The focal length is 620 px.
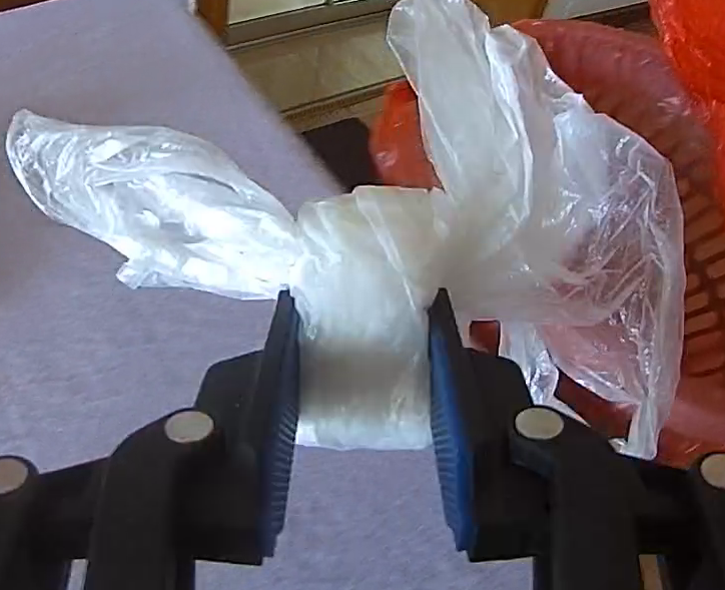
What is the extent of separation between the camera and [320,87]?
137.6cm

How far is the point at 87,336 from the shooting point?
191mm

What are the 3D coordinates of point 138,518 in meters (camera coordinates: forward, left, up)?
(0.068, 0.026, -0.028)

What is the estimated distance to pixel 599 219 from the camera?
0.132 meters

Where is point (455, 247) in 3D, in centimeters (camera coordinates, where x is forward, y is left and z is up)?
(12.3, -1.9, 0.9)

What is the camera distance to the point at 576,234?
5.18 inches

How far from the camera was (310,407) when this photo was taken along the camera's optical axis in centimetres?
11.9

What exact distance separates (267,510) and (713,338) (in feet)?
1.379

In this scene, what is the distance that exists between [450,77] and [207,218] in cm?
6.5

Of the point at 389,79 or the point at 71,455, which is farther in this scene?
the point at 389,79

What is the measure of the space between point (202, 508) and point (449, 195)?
0.269 feet

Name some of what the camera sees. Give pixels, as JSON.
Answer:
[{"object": "knotted clear plastic bag", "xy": [369, 248]}]

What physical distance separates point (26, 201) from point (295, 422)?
0.551ft

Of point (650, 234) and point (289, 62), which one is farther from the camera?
point (289, 62)

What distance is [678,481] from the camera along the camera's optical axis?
0.076 m

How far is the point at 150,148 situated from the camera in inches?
4.84

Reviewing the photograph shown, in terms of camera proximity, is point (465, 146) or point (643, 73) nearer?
point (465, 146)

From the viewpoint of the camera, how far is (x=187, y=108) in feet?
0.860
